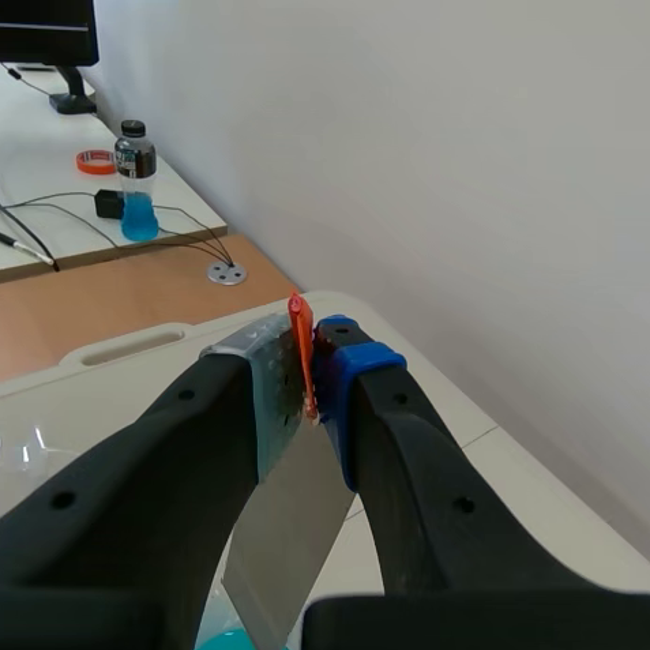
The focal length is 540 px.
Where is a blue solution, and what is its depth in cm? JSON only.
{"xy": [139, 217], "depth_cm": 100.8}
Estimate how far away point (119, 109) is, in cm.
145.2
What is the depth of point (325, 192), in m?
0.874
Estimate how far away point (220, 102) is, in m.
1.044
